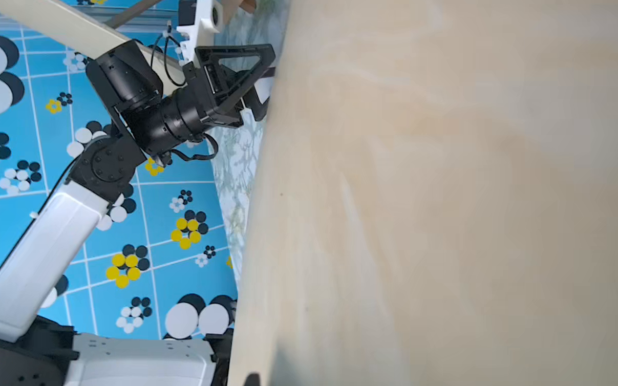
For this image, determine the depth of the surface at [112, 72]. -> 360 mm
How far from the camera would you say the surface at [106, 192] is? -> 373 mm
Quick one: depth of the surface at [33, 39]? -> 697 mm
Depth reading at the surface at [116, 236]? -> 746 mm
